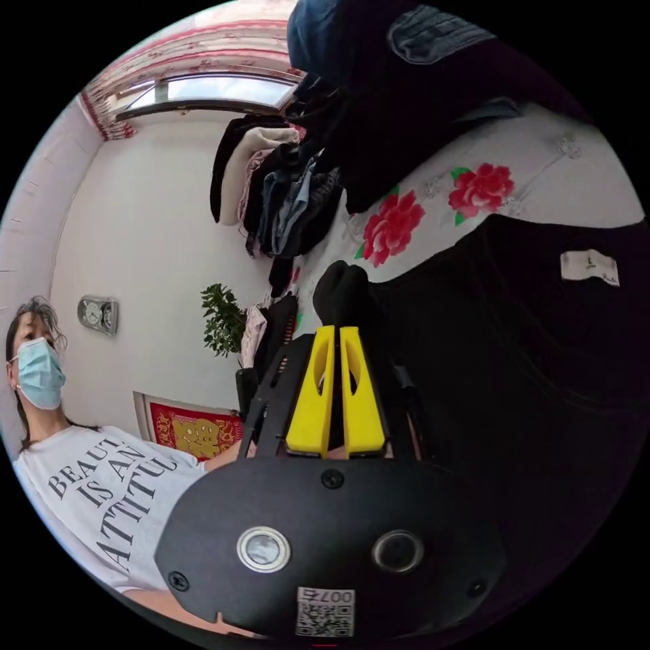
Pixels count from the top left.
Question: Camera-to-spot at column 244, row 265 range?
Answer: about 162.9 cm

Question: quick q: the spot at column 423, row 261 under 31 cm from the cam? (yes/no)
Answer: yes

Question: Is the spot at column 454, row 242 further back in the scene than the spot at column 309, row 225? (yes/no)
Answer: no

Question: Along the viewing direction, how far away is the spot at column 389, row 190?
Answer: about 33.5 cm

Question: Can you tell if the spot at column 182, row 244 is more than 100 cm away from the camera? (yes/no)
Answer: yes

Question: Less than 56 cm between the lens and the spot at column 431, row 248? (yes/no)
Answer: yes

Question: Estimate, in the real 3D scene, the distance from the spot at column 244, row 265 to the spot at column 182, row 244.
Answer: about 66.1 cm

